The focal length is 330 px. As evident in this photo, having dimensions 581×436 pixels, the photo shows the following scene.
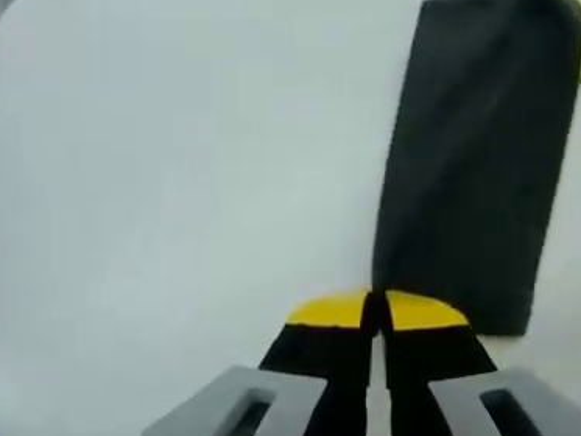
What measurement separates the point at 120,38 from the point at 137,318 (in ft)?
0.789

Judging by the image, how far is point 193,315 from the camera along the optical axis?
16.8cm

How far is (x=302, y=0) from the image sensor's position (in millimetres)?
196

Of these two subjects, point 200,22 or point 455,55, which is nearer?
point 455,55

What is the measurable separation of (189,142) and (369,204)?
11.4 centimetres

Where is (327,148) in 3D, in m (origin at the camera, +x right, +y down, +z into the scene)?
(0.019, -0.035, 0.165)

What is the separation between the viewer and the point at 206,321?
165mm

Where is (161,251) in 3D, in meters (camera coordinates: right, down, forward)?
(-0.075, 0.022, 0.182)

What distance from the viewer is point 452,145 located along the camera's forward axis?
0.470ft

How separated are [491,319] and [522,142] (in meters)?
0.092

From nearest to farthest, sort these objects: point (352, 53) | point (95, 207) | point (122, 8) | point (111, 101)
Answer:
1. point (352, 53)
2. point (95, 207)
3. point (111, 101)
4. point (122, 8)

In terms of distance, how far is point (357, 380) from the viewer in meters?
0.068

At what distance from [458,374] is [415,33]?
0.606 feet

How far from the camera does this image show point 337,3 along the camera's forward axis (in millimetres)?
187

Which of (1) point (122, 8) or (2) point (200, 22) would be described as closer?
(2) point (200, 22)

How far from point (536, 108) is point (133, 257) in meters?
0.250

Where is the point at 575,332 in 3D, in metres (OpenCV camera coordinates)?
(0.128, 0.065, 0.109)

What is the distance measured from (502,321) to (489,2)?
19.3 cm

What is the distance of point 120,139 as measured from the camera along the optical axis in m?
0.213

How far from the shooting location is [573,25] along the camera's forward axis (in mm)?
129

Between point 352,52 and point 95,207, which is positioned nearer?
point 352,52

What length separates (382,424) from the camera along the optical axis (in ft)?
0.427

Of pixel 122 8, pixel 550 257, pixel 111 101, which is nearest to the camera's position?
pixel 550 257
